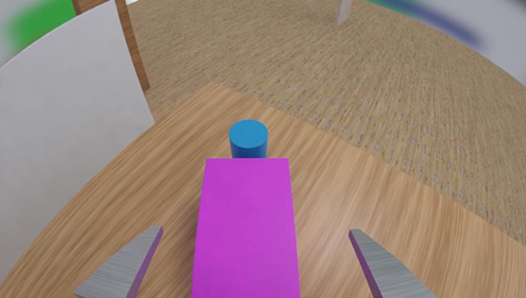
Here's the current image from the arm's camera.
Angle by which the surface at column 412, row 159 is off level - 0 degrees
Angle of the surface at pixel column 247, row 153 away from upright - 0 degrees
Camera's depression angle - 50 degrees
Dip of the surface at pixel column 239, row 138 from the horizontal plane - 0 degrees
